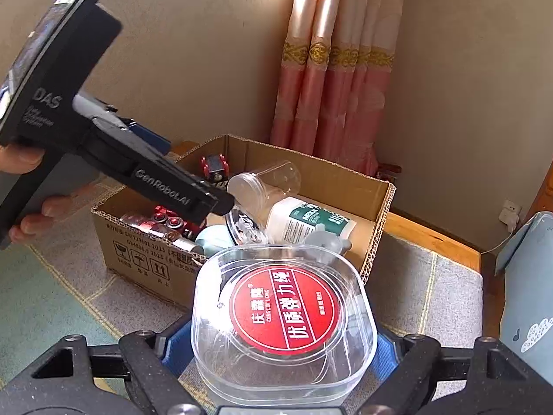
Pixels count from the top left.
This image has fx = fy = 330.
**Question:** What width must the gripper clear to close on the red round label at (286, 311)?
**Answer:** 1.6 inches

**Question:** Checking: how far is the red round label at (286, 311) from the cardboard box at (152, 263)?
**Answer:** 7.8 inches

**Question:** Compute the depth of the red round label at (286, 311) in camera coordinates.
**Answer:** 4.6 inches

